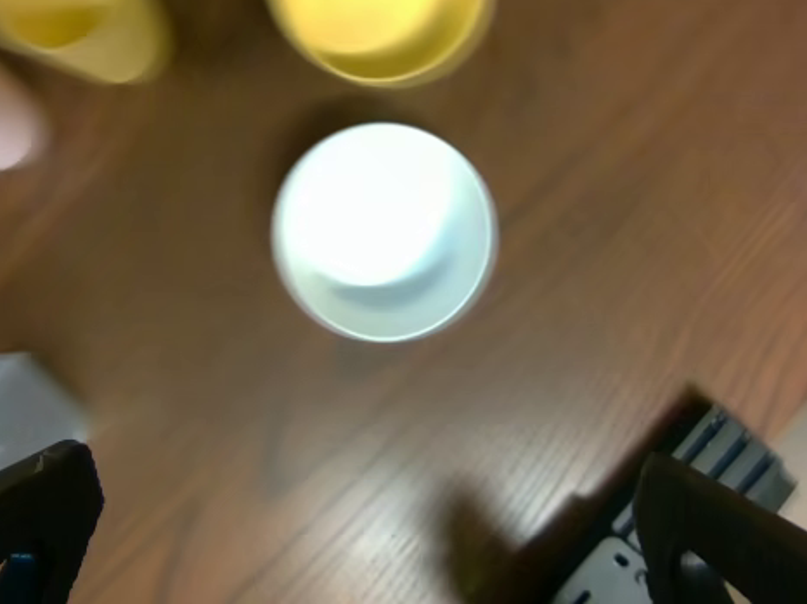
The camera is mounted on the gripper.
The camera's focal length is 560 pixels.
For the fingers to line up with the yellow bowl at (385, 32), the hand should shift 1.4 cm right.
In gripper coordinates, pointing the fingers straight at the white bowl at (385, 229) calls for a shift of 1.5 cm right and 4.0 cm down.
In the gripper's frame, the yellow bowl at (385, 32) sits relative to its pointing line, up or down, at 7.3 cm up.
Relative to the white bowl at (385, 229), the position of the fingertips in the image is lower.
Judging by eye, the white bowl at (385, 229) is 35.1 cm from the camera.
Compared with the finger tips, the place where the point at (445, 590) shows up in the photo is lower.
